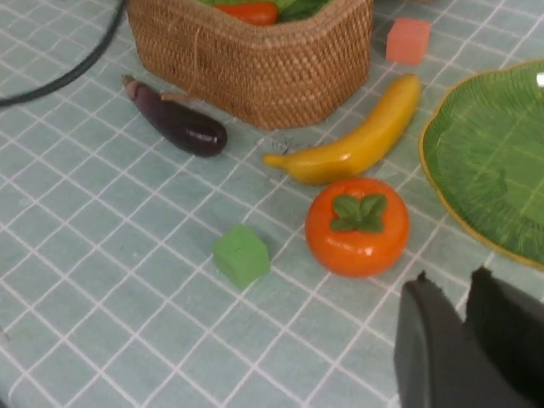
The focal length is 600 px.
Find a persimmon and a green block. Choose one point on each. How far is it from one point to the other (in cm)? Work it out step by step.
Persimmon: at (355, 228), depth ≈ 47.3 cm
Green block: at (241, 255), depth ≈ 50.3 cm
Offset across the image ≈ 9.1 cm
Depth offset = 50.3 − 47.3 = 3.0 cm
Distance = √(offset across the image² + depth offset²) = √(9.1² + 3.0²) = 9.6 cm
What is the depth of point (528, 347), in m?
0.09
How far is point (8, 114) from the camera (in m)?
0.72
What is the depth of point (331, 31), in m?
0.54
